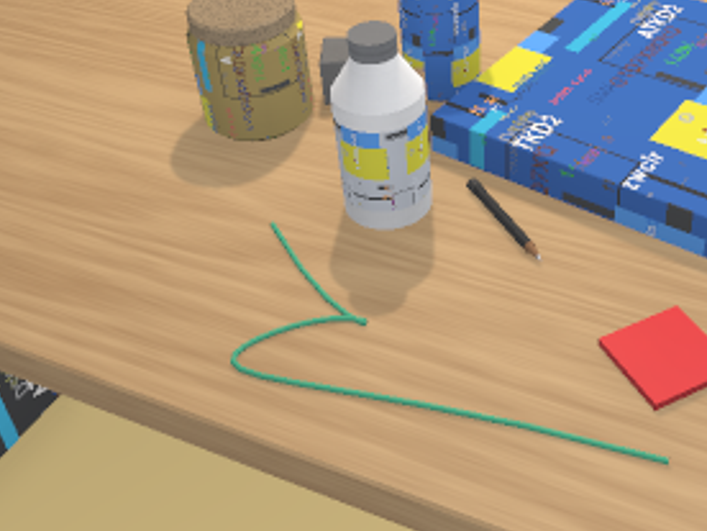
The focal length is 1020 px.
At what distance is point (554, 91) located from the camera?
717 mm

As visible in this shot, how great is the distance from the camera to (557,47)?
2.497ft

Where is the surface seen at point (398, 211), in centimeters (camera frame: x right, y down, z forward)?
(3.0, -3.5, 66.3)

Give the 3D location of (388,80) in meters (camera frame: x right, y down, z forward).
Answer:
(0.021, -0.111, 0.609)

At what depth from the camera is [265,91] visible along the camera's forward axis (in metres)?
0.728

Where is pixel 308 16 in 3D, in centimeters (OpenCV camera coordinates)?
(-4.0, -22.1, 90.0)

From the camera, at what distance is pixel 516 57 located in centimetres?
75.6

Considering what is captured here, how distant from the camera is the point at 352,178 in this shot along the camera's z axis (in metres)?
0.654

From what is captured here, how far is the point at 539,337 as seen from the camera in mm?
587

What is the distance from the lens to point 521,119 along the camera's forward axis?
2.280 ft

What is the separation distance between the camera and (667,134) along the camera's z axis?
0.665 m

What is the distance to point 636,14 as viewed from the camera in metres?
0.787
